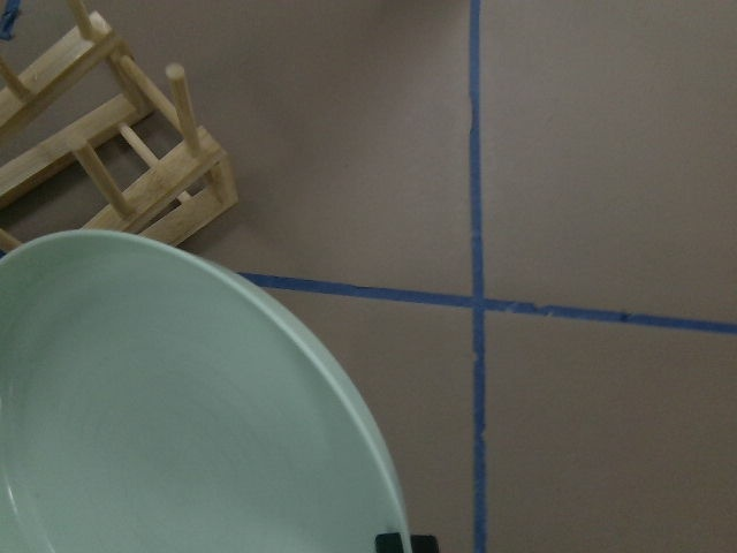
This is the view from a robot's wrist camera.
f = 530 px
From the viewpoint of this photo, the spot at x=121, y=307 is 19.2 cm away.
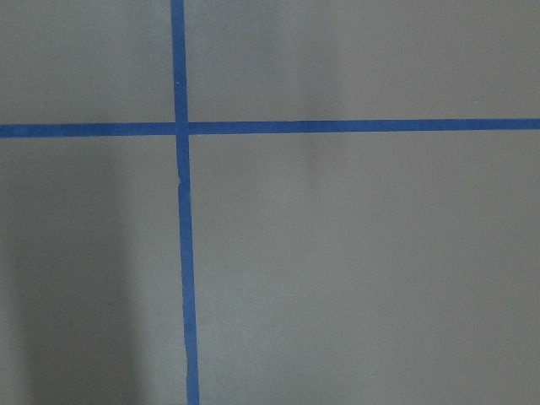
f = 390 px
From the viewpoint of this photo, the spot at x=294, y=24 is 32.1 cm away.
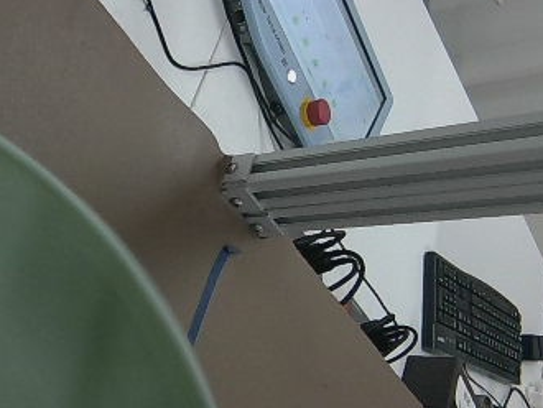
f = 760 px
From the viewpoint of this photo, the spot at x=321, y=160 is 53.7 cm away.
